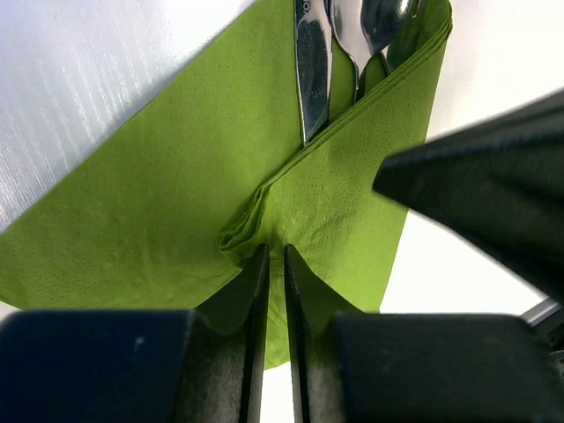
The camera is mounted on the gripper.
For the fingertips to be even with the napkin seen at (176, 175), the arm must advance 8 mm.
Depth-wise, along the approach, the spoon seen at (381, 20) lies in front of the fingers by 62 mm.
Taken left-right from the claw, the napkin seen at (176, 175) is located 34 mm left.
Counting only the direction the gripper points, the knife seen at (311, 66) is ahead of the jaw tips by 46 mm.
